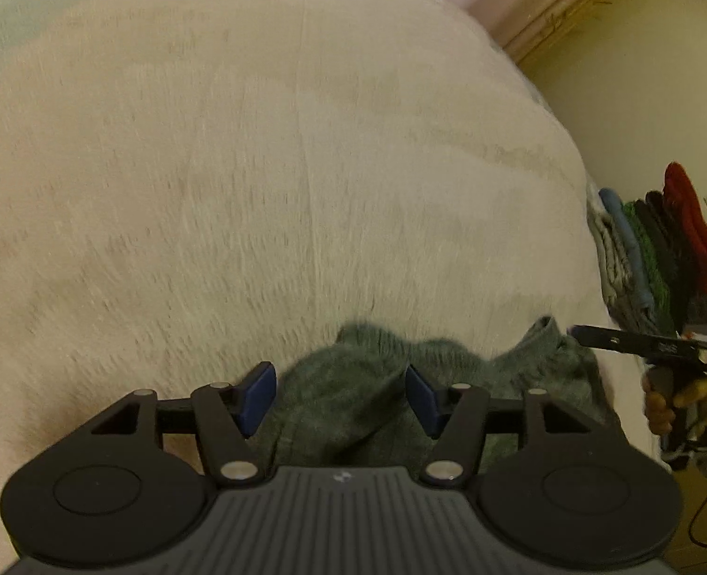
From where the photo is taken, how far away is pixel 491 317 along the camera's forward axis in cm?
24.7

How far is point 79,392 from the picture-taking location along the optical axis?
3.82 inches

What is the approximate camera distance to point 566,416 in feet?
0.25

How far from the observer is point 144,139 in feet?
0.49

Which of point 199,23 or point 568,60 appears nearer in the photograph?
point 199,23

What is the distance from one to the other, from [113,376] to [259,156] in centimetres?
14.1

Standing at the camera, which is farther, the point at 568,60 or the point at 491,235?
the point at 568,60

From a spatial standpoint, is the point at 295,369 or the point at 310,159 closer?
the point at 295,369

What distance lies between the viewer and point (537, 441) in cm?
6.6

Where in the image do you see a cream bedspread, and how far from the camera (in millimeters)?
(255, 198), 175 millimeters

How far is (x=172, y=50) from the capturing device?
0.18 m

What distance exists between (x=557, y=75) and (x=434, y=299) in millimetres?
2063

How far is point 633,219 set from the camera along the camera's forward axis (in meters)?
0.49

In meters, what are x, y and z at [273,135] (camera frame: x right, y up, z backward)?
(-0.050, 0.095, -0.202)

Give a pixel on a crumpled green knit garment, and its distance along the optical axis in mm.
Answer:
(349, 409), 141 mm

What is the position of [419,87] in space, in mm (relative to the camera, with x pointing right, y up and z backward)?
(80, 235, -362)

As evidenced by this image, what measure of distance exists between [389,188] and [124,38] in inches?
9.18

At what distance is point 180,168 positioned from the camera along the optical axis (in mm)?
157

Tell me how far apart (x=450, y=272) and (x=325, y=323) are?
0.363 feet
